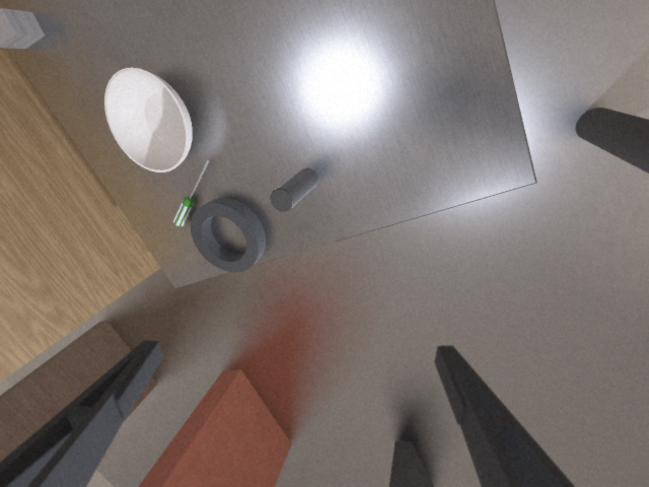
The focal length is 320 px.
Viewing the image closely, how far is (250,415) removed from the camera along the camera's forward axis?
6.585 feet

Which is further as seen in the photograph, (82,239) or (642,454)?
(642,454)

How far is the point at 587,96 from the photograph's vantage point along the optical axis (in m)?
0.914

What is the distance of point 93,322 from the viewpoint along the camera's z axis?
2.338m

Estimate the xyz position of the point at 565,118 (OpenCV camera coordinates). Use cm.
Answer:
(70.7, -36.8, 95.2)

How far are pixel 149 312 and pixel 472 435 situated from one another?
91.69 inches

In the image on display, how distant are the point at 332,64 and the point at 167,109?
9.13 inches

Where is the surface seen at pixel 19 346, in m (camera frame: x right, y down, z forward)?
(-0.598, 0.202, 0.637)

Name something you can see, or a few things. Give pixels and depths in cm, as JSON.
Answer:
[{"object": "block", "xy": [18, 28], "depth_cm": 41.5}, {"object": "screwdriver", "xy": [187, 204], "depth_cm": 48.1}, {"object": "bowl", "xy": [148, 120], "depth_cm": 44.8}, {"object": "cylinder", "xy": [293, 190], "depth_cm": 35.0}]

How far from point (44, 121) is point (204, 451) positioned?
164.6 cm

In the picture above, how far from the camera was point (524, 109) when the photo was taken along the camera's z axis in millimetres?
972

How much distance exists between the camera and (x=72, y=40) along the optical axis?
1.417ft

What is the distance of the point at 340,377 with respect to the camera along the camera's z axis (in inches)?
70.31

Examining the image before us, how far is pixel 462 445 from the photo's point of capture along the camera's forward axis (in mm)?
1730

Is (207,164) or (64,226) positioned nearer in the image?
(207,164)

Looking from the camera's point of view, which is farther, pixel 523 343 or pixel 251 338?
pixel 251 338

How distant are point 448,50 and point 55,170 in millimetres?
885

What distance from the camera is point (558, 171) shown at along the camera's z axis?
1.019m
